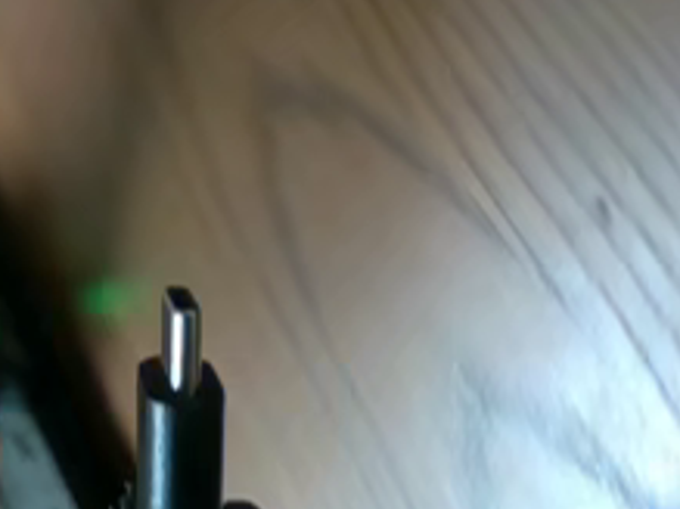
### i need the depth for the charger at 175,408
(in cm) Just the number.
8.7

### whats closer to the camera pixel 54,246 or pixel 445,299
pixel 445,299

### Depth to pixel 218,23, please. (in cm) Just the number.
33.4

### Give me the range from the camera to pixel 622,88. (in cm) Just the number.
24.8

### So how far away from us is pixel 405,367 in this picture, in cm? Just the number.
30.2

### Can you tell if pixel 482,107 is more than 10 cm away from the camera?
Yes

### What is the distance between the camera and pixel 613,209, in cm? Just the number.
25.4

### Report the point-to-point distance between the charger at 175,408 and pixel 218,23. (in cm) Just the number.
26.4

